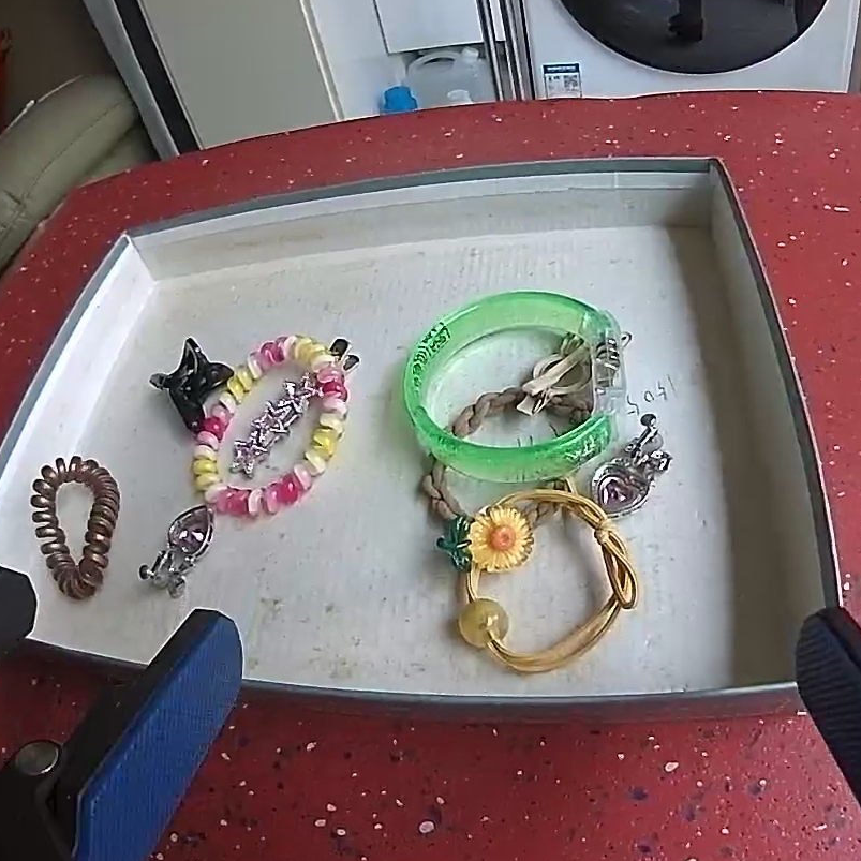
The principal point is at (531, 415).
- In centimeters, what is the displacement from the camera's optical center to the flower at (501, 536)? Use the axes x right, y up, z forward.
= (-0.4, -3.0, 18.2)
